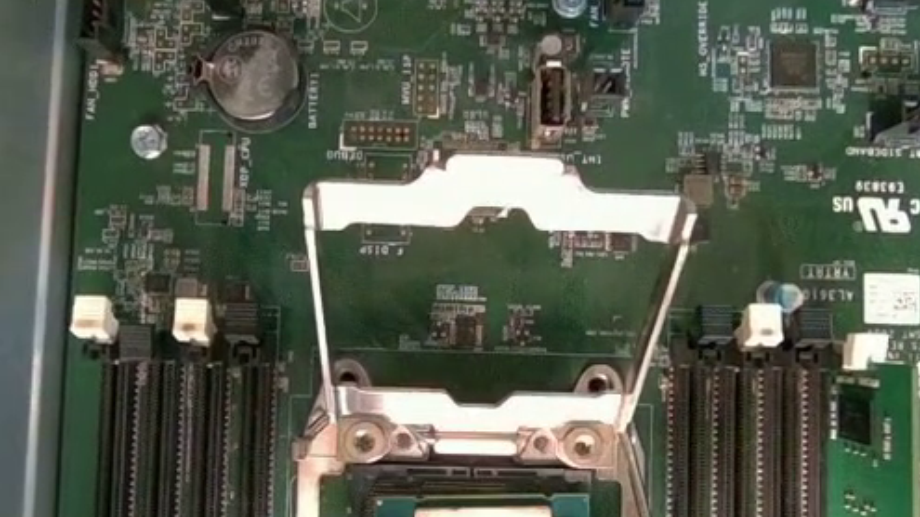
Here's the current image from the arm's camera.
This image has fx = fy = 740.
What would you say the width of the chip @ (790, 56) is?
11 mm.
